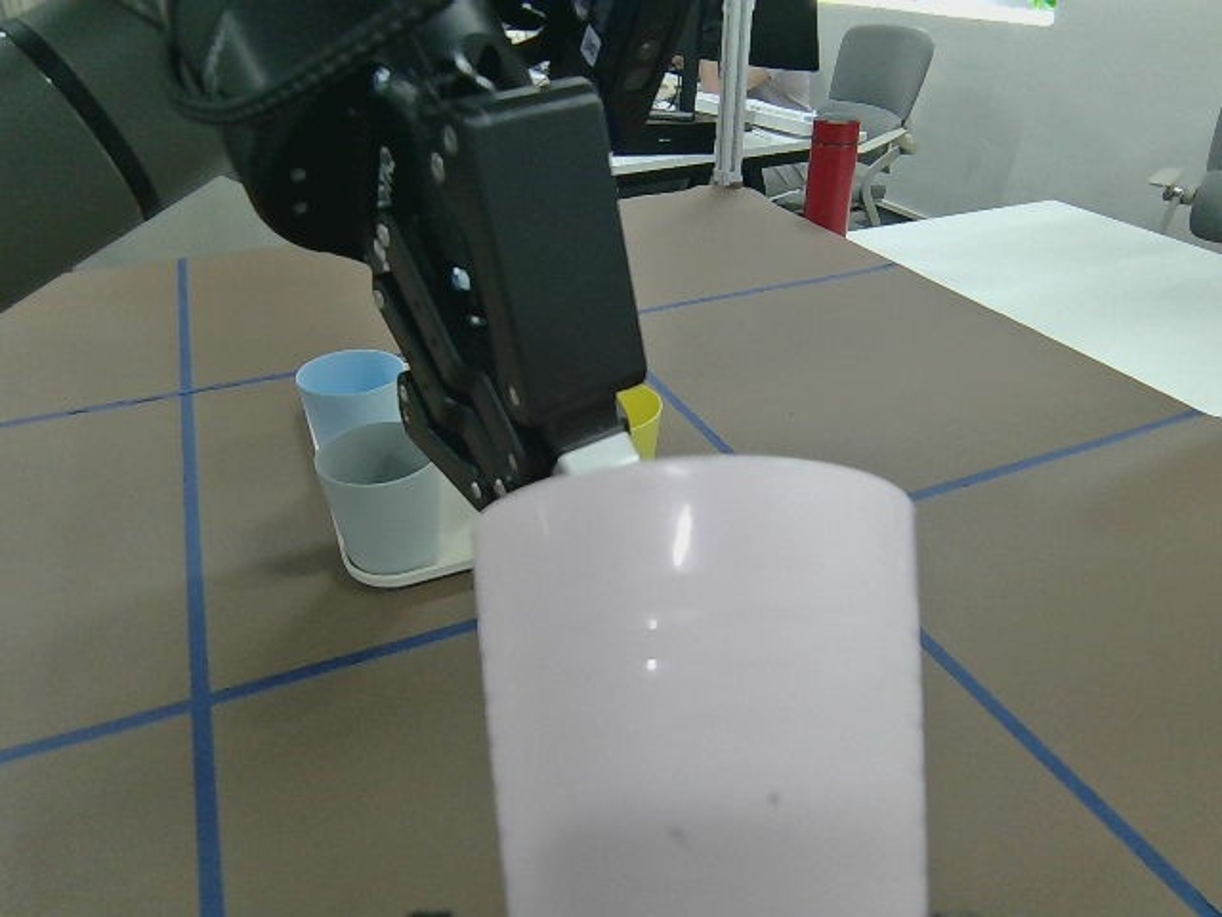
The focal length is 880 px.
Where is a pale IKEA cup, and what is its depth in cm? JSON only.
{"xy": [701, 635], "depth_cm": 13.5}
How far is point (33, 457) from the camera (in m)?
0.714
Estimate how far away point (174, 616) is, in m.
0.550
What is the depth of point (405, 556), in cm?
56.5
